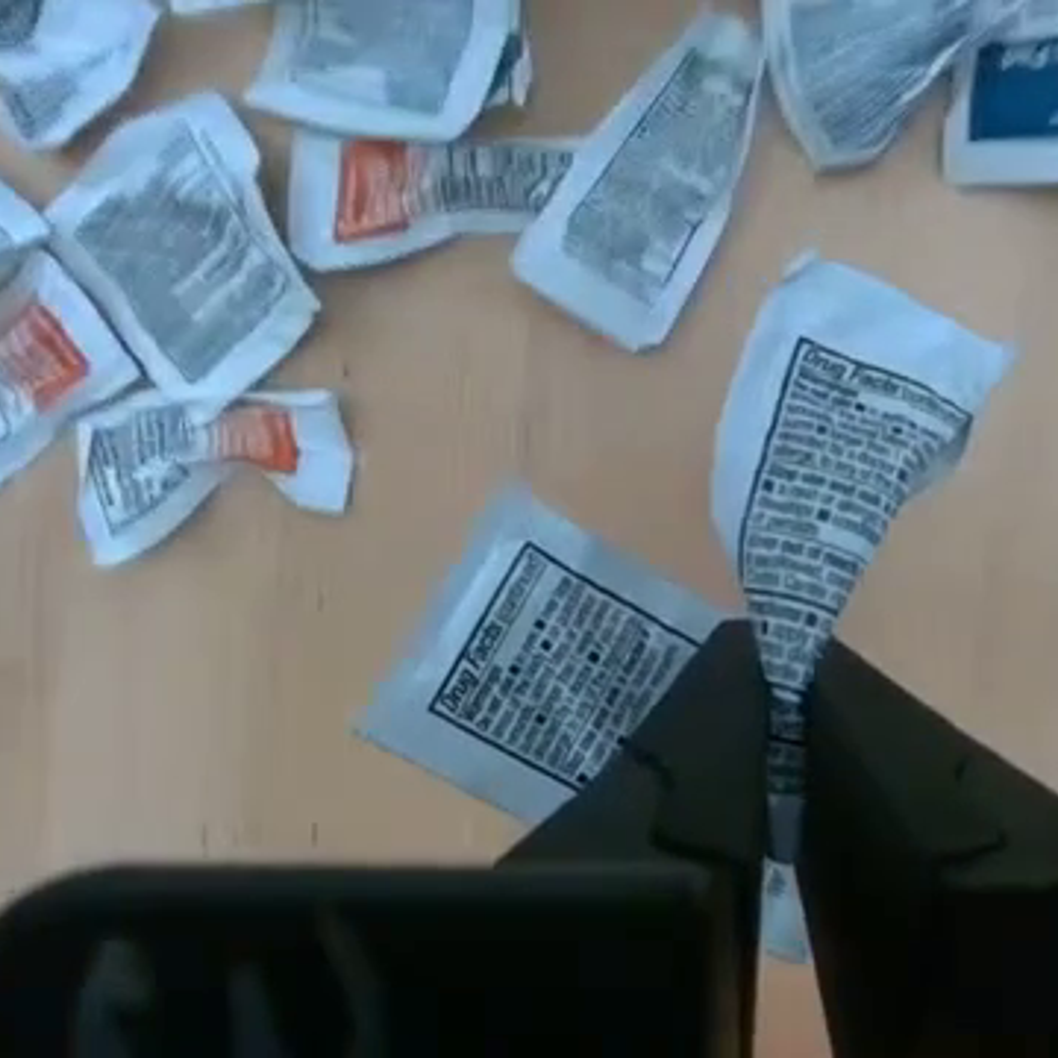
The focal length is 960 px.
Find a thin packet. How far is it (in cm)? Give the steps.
Location: (618, 245)
Edges: (597, 130), (728, 214)
Size in the image = sqrt((728 - 597)^2 + (214 - 130)^2) = 156 px
Real size ≈ 2.9 cm
Depth = focal length * real size / size in the image = 960 * 2.9 / 156 = 17.8 cm
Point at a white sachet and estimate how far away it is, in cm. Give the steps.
Location: (166, 245)
Edges: (109, 135), (279, 360)
Size in the image = sqrt((279 - 109)^2 + (360 - 135)^2) = 282 px
Real size ≈ 5.6 cm
Depth = focal length * real size / size in the image = 960 * 5.6 / 282 = 19.1 cm
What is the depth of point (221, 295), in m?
0.185
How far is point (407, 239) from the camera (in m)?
0.182
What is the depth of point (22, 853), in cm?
19.9
